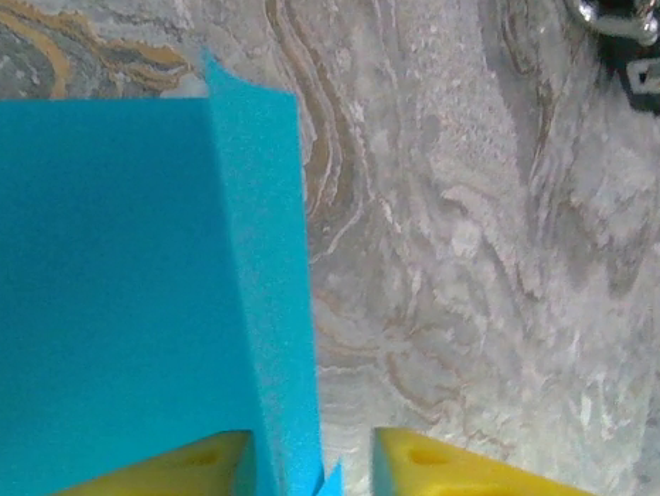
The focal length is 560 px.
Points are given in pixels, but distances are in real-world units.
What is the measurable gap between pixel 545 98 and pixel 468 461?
0.23m

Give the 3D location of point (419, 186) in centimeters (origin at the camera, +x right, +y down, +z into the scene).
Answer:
(3.0, -2.1, 18.9)

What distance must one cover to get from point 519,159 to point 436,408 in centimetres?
11.4

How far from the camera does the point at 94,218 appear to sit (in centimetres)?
9.7

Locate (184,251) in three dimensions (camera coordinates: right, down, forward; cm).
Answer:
(-2.9, 0.1, 10.9)

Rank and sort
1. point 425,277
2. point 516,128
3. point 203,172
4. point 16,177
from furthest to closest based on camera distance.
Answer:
point 516,128 > point 425,277 > point 203,172 > point 16,177

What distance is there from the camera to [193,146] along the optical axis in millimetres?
109

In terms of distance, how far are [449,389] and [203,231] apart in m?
0.15

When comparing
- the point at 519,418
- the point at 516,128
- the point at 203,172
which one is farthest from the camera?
the point at 519,418

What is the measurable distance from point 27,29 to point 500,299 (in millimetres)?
215

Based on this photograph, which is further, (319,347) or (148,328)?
(319,347)

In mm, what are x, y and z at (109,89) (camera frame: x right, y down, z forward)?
(-41, -30, 102)

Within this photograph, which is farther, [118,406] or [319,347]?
[319,347]

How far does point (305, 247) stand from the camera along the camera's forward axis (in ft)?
0.49

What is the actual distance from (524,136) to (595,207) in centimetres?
12.2

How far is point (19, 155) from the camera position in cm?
8.8

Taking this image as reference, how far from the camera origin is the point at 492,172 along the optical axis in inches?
9.07

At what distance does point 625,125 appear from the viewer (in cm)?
37.2

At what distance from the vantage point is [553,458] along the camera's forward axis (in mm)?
342

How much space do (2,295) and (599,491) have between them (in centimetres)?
48.6

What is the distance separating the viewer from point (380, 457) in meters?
0.08

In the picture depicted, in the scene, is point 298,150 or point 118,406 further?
point 298,150

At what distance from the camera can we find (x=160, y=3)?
0.355 feet
